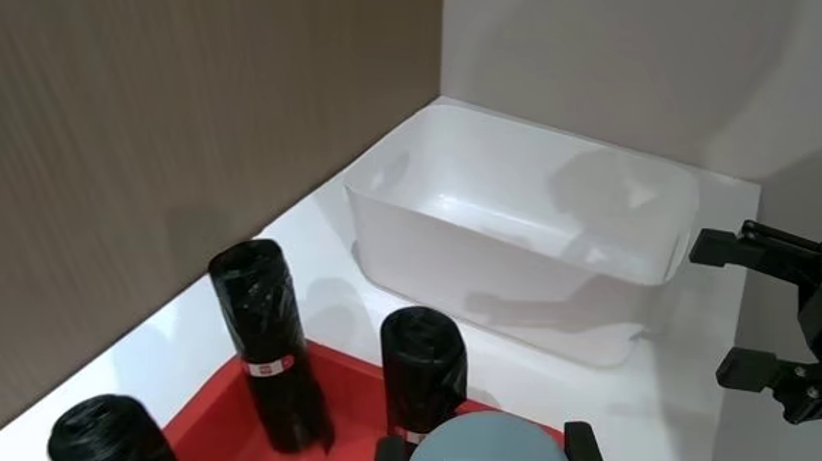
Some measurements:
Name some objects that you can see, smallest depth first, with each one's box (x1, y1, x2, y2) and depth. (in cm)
1. black plastic bag roll: [381, 306, 467, 444]; 29.7 cm
2. black plastic bag roll: [208, 240, 333, 452]; 33.0 cm
3. white plastic bin: [345, 102, 698, 366]; 62.9 cm

